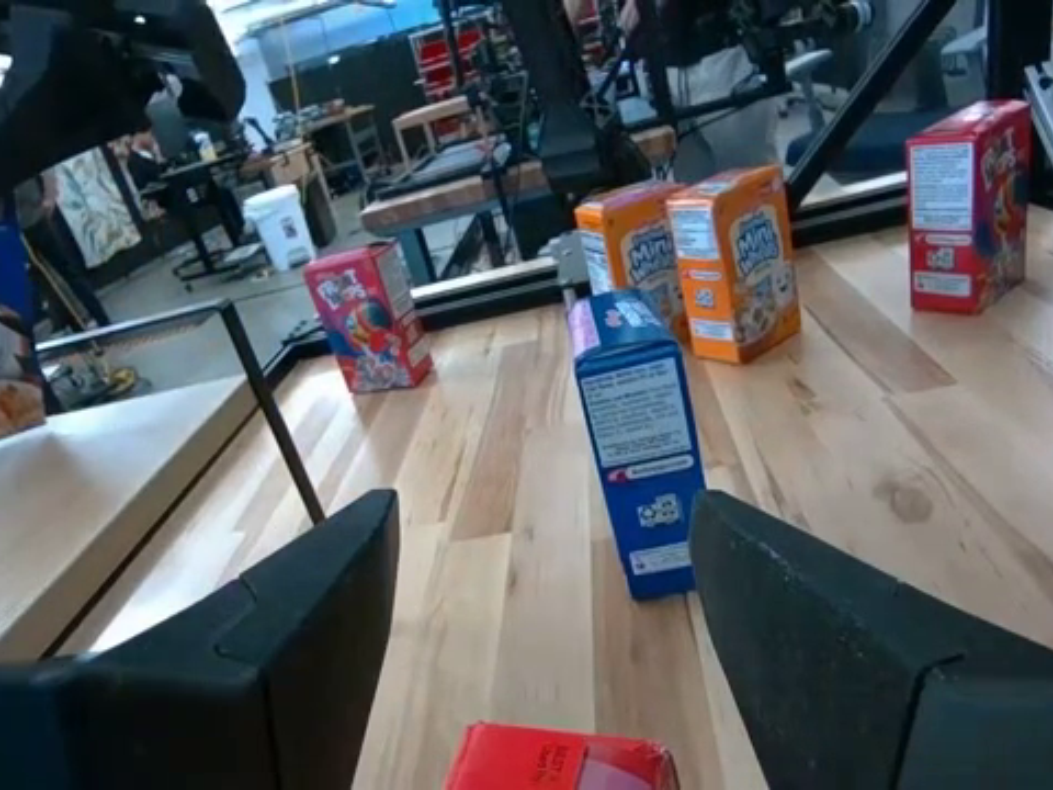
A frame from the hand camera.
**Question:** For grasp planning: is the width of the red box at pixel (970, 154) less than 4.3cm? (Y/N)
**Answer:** N

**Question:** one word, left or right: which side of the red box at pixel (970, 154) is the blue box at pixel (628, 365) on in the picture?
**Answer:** left

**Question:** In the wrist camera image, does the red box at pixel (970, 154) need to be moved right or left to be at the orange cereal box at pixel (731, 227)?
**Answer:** left

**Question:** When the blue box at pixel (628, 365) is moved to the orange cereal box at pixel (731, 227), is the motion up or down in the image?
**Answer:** up

